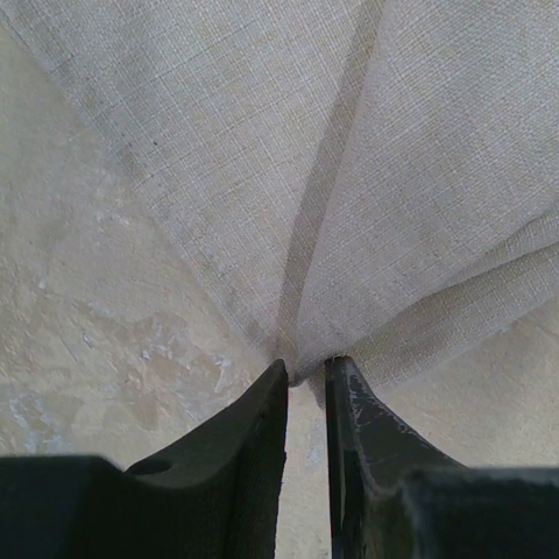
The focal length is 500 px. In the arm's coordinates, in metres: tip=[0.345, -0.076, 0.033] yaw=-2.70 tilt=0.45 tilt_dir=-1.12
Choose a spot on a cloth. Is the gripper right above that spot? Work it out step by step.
Cloth: pixel (400, 160)
Where the gripper would land: (316, 339)
Error right in the picture: about 0.024 m
Error up in the picture: about 0.060 m
Picture right, in the arm's axes = (cos(yaw), sin(yaw)) = (cos(-2.70), sin(-2.70)) = (-0.904, -0.427)
Picture up, in the arm's axes = (-sin(yaw), cos(yaw)) = (0.427, -0.904)
Move = error right * picture right + error up * picture up = 0.024 * (-0.904, -0.427) + 0.060 * (0.427, -0.904) = (0.004, -0.064) m
New position = tip + move = (0.345, -0.076) + (0.004, -0.064) = (0.349, -0.140) m
Distance to move = sqrt(0.004^2 + (-0.064)^2) = 0.064 m
Lined up (within 0.02 m)? 0.064 >= 0.02, so no
